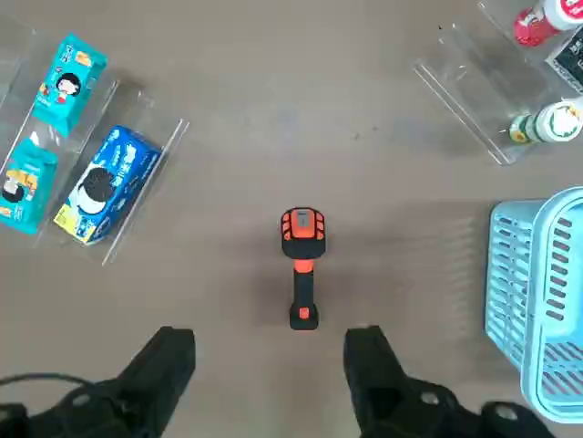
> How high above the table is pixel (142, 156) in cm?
8.4 centimetres
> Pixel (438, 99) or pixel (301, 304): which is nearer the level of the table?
pixel (438, 99)
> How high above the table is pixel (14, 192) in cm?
12.9 centimetres
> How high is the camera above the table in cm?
60.8 centimetres
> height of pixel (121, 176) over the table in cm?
8.8 centimetres
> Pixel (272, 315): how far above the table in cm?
0.0 centimetres
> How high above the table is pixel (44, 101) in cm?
12.7 centimetres
